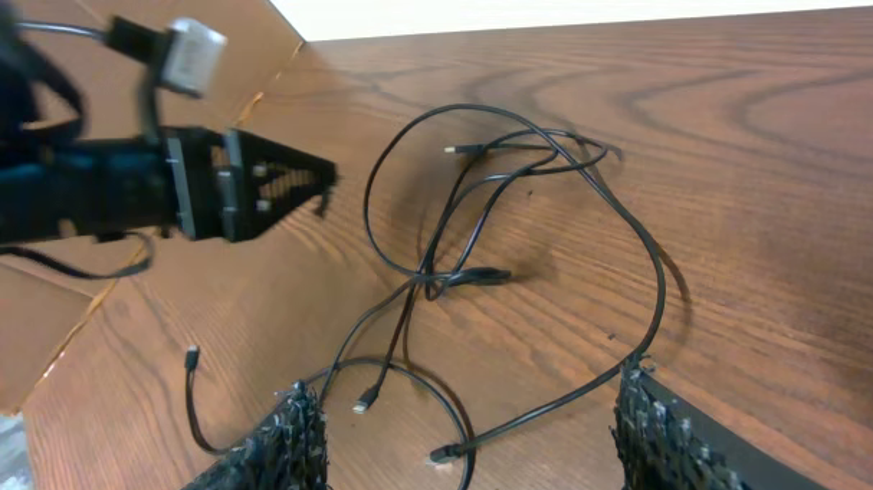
Robot self-check: advance 18 cm in gripper direction; still short of the small plug at pixel (371, 393)? Return a boolean. True
Whether the small plug at pixel (371, 393) is to the gripper's right. Return a boolean. False
